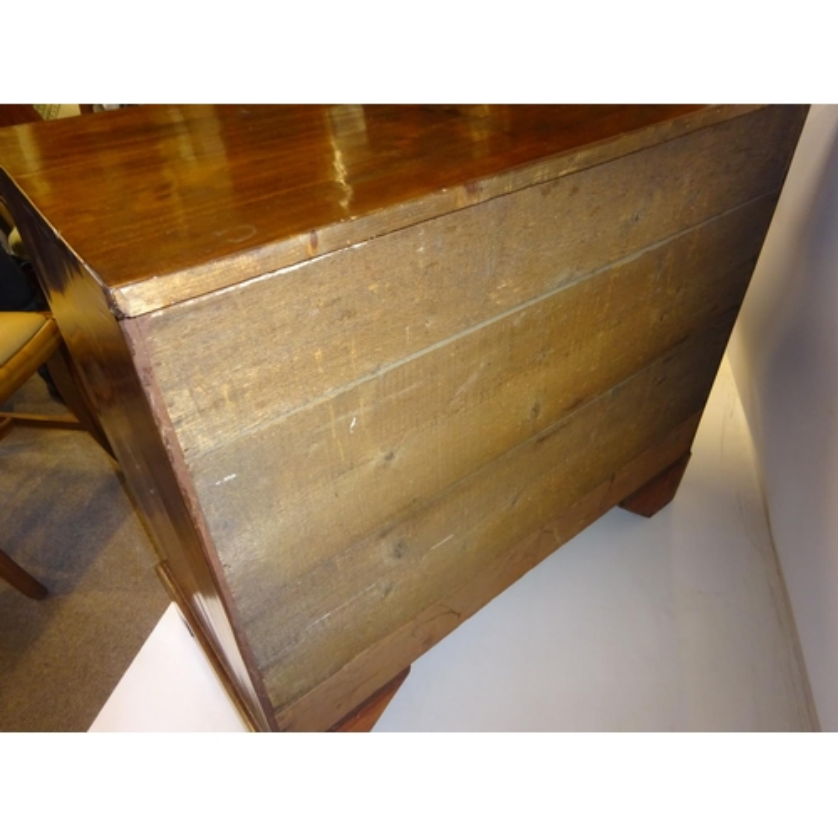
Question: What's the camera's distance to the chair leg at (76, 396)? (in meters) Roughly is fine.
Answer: 2.22 meters

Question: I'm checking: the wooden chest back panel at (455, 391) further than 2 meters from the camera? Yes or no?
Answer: no

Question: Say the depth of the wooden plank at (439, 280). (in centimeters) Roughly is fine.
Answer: 100 centimeters

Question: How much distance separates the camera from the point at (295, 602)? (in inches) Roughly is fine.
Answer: 44 inches

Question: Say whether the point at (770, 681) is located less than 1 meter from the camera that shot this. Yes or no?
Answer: no

